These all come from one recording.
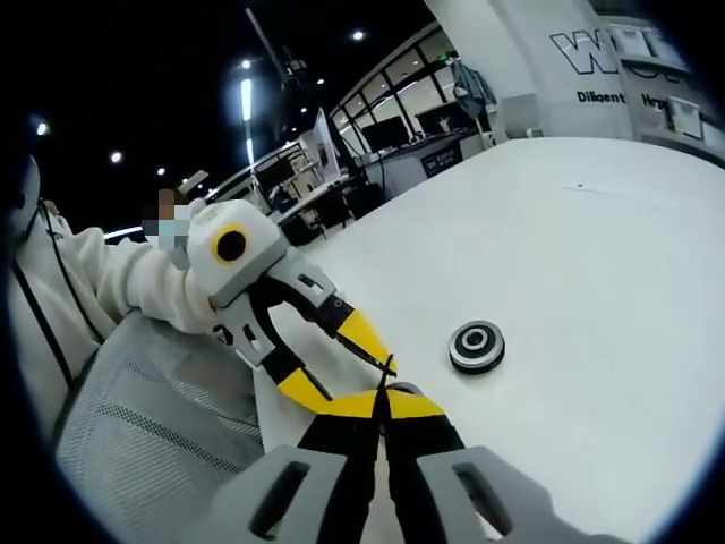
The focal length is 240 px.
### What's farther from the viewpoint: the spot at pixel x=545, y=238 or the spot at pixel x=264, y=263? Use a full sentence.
From the camera's viewpoint, the farther of the spot at pixel x=545, y=238 and the spot at pixel x=264, y=263 is the spot at pixel x=545, y=238.

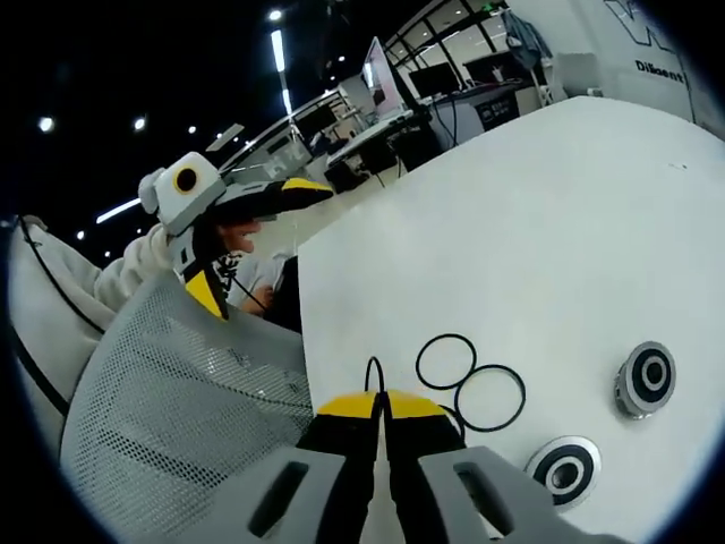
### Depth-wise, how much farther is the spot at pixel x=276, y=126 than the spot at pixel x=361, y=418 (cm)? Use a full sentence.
The depth of the spot at pixel x=276, y=126 exceeds that of the spot at pixel x=361, y=418 by 435.3 cm.

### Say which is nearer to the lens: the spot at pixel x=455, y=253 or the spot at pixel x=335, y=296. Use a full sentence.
Looking at the spot at pixel x=455, y=253 and the spot at pixel x=335, y=296, the camera sits closer to the spot at pixel x=455, y=253.

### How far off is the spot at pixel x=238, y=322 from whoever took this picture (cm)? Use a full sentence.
In this image, the depth of the spot at pixel x=238, y=322 is roughly 22.1 cm.

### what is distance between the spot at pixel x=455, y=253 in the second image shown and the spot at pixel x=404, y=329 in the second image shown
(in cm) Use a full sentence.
In the real scene, the spot at pixel x=455, y=253 in the second image shown and the spot at pixel x=404, y=329 in the second image shown are separated by 9.4 cm, point to point.

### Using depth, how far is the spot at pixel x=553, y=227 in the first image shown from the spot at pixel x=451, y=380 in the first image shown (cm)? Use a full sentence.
The distance of the spot at pixel x=553, y=227 in the first image shown from the spot at pixel x=451, y=380 in the first image shown is about 24.0 cm.

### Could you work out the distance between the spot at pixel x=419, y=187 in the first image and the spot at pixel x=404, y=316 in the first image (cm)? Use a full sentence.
The segment joining the spot at pixel x=419, y=187 in the first image and the spot at pixel x=404, y=316 in the first image has a length of 52.9 cm.

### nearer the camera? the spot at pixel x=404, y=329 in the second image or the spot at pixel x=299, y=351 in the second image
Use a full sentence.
Of the spot at pixel x=404, y=329 in the second image and the spot at pixel x=299, y=351 in the second image, the camera is closer to the spot at pixel x=404, y=329 in the second image.

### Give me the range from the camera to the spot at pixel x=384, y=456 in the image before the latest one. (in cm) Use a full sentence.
The spot at pixel x=384, y=456 in the image before the latest one sits 13.3 cm from the camera.

